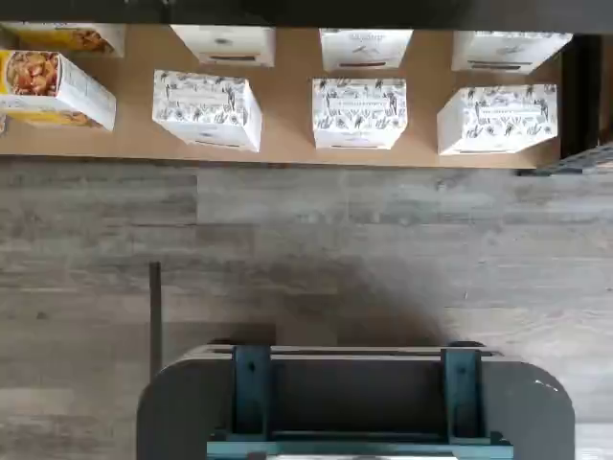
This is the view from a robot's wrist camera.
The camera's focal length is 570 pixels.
depth offset pixel (x=283, y=300) relative to the small white boxes at (x=358, y=113) - 246 mm
depth offset pixel (x=589, y=335) relative to pixel (x=176, y=104) - 224 mm
depth offset pixel (x=175, y=233) relative to pixel (x=498, y=98) - 262 mm
